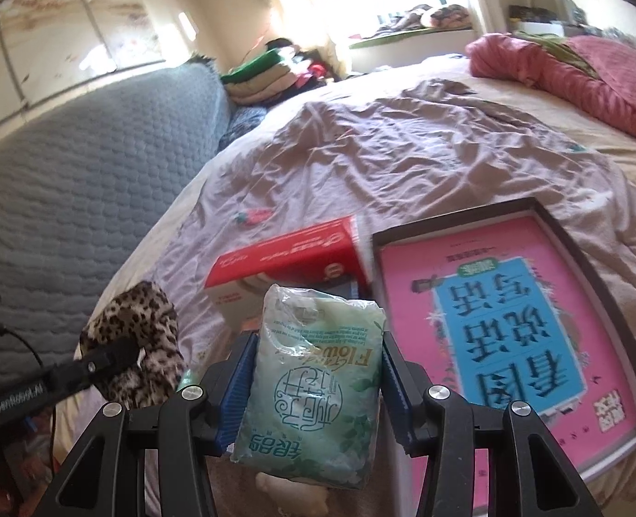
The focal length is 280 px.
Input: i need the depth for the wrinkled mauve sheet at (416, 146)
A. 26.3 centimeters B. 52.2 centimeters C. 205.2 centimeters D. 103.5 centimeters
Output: B. 52.2 centimeters
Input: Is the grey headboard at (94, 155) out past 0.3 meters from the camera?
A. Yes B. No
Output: A. Yes
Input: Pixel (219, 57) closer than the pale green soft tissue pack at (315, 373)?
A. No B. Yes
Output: A. No
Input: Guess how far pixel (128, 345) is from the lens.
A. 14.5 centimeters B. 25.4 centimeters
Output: A. 14.5 centimeters
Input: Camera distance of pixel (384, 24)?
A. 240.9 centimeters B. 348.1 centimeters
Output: A. 240.9 centimeters
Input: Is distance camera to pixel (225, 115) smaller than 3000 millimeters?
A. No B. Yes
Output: B. Yes
